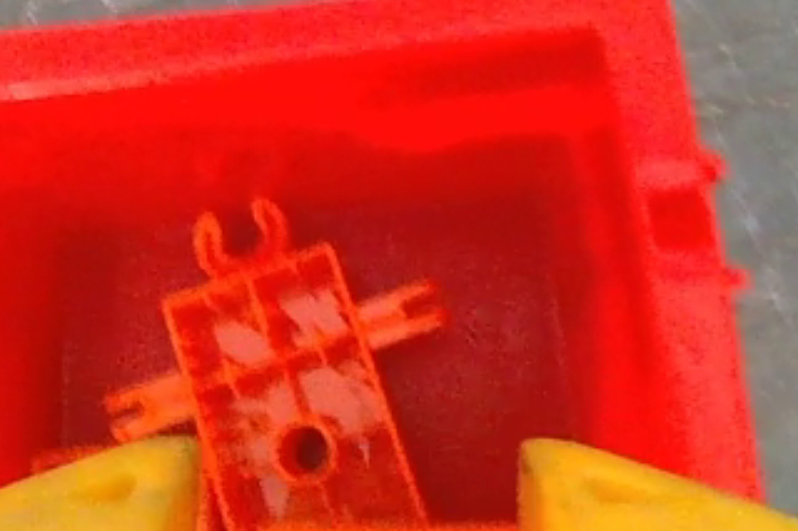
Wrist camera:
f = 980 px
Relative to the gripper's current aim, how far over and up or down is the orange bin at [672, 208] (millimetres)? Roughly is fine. Just 36 millimeters right and 12 millimeters up.
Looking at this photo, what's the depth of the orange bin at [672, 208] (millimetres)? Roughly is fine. I'd estimate 117 millimeters.
